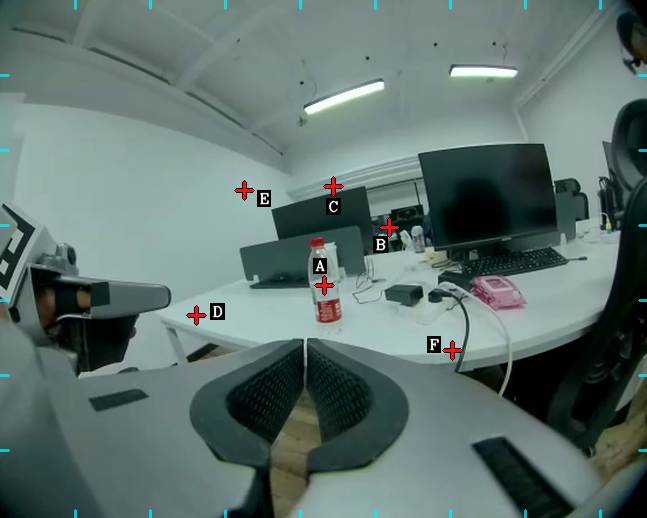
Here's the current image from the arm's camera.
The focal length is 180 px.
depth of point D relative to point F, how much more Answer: 1.2 ft
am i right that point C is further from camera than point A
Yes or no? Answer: yes
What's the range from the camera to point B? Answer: 11.9 ft
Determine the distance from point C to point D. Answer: 10.8 ft
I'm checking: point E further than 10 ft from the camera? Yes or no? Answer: no
